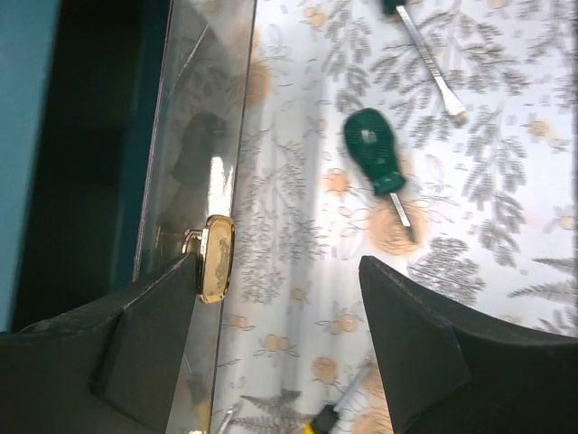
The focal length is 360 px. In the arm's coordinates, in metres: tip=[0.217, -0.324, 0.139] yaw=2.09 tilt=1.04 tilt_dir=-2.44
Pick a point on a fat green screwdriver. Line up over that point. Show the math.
Fat green screwdriver: pixel (370, 139)
Spot straight below the gripper: (328, 266)
Gap right in the picture ≈ 0.034 m
Gap up in the picture ≈ 0.083 m
Picture right, in the arm's axes = (cos(yaw), sin(yaw)) = (cos(2.09), sin(2.09)) = (-0.496, 0.868)
Picture up, in the arm's axes = (-sin(yaw), cos(yaw)) = (-0.868, -0.496)
Move = gap right * picture right + gap up * picture up = 0.034 * (-0.496, 0.868) + 0.083 * (-0.868, -0.496) = (-0.089, -0.012) m
Goal = tip + move = (0.217, -0.324) + (-0.089, -0.012) = (0.128, -0.336) m
Length of the move = sqrt((-0.089)^2 + (-0.012)^2) = 0.090 m
Lined up before the move (within 0.02 m)? 0.090 >= 0.02, so no
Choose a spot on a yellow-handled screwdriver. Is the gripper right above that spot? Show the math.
Yellow-handled screwdriver: pixel (328, 411)
Spot straight below the gripper: (328, 266)
Gap right in the picture ≈ -0.001 m
Gap up in the picture ≈ -0.100 m
Picture right, in the arm's axes = (cos(yaw), sin(yaw)) = (cos(2.09), sin(2.09)) = (-0.496, 0.868)
Picture up, in the arm's axes = (-sin(yaw), cos(yaw)) = (-0.868, -0.496)
Move = gap right * picture right + gap up * picture up = -0.001 * (-0.496, 0.868) + (-0.100) * (-0.868, -0.496) = (0.087, 0.049) m
Goal = tip + move = (0.217, -0.324) + (0.087, 0.049) = (0.304, -0.275) m
Length of the move = sqrt(0.087^2 + 0.049^2) = 0.100 m
Lined up (within 0.02 m)? 0.100 >= 0.02, so no
